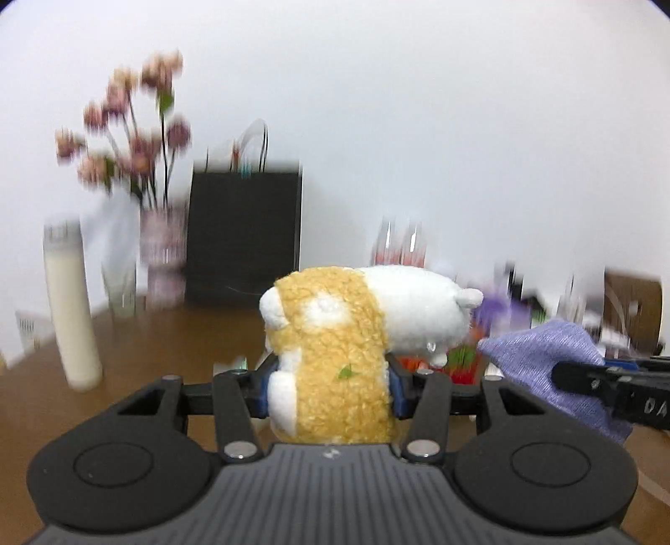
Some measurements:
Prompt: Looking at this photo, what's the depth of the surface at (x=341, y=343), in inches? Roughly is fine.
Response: about 5 inches

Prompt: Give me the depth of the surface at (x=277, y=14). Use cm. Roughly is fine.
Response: about 61 centimetres

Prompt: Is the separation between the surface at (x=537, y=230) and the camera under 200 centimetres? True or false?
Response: true

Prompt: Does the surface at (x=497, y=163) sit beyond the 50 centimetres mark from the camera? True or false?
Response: true

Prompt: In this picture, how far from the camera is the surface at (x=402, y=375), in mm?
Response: about 112 millimetres

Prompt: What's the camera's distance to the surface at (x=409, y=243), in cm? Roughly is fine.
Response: about 73 centimetres

